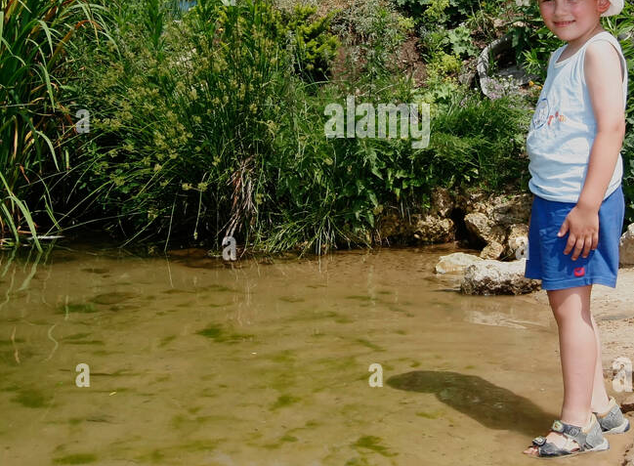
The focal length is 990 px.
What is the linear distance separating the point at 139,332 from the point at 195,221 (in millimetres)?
1981

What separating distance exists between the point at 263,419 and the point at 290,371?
57cm

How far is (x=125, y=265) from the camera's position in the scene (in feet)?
21.2

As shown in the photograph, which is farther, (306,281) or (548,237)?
(306,281)

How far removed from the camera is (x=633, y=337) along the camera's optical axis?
455 cm

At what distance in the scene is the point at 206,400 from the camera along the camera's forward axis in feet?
13.3

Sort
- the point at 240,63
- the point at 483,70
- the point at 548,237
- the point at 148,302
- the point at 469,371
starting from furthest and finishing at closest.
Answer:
1. the point at 483,70
2. the point at 240,63
3. the point at 148,302
4. the point at 469,371
5. the point at 548,237

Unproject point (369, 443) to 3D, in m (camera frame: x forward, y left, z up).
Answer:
(3.57, -0.19, -0.74)

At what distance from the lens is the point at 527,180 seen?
6925 mm

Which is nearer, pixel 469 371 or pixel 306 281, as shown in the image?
pixel 469 371

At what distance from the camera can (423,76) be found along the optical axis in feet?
28.1

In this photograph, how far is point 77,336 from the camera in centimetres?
493

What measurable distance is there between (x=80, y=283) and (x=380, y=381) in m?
2.44

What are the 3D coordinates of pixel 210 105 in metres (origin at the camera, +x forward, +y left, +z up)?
(6.58, 0.70, 0.85)

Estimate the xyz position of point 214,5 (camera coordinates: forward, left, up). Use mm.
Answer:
(7666, 796, 1767)

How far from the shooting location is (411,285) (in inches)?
231

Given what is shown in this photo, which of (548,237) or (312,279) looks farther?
(312,279)

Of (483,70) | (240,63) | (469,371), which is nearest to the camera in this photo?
(469,371)

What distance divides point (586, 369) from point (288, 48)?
422 cm

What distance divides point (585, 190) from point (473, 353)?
1550 millimetres

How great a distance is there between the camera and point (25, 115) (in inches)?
265

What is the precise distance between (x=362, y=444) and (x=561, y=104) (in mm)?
1385

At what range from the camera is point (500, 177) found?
6877 millimetres
